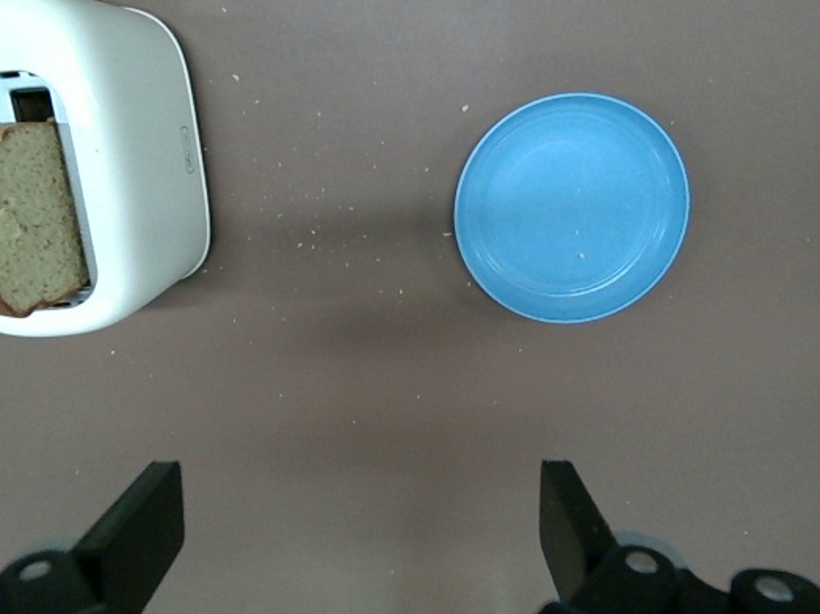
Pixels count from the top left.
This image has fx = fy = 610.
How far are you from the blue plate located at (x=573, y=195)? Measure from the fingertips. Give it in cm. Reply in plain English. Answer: My estimate: 41.2 centimeters.
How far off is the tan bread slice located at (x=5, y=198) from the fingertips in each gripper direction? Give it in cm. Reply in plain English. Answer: 21.1 centimeters to the left, 7.3 centimeters up and 17.8 centimeters forward, relative to the hand.
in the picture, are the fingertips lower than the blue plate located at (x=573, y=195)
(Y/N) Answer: Y.
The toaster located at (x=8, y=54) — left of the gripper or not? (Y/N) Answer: Y
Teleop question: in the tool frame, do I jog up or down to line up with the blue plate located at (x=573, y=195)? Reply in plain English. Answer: For pointing at the blue plate located at (x=573, y=195), the required vertical shift in the tool frame is up.
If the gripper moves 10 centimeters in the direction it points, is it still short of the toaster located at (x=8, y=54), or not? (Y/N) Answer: Y
